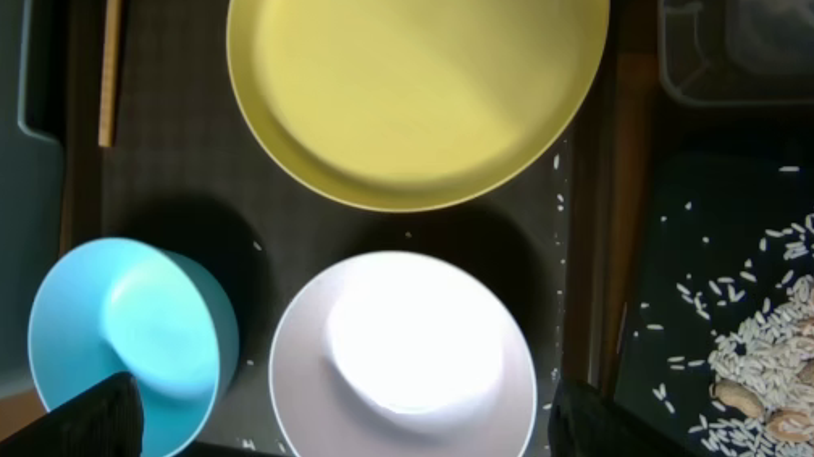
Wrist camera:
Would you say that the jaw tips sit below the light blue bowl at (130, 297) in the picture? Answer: Yes.
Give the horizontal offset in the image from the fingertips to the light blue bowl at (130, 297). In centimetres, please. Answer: Probably 12.9 cm to the left.
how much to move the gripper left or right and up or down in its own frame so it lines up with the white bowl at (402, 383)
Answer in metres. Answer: Go 0.032 m to the right and 0.115 m down.
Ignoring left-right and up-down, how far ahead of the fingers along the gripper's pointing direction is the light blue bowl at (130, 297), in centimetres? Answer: Close to 19.9 cm.
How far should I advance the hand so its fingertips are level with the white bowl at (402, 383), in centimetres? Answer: Still 14.3 cm.
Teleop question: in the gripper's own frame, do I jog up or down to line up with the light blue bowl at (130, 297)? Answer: Shift down.
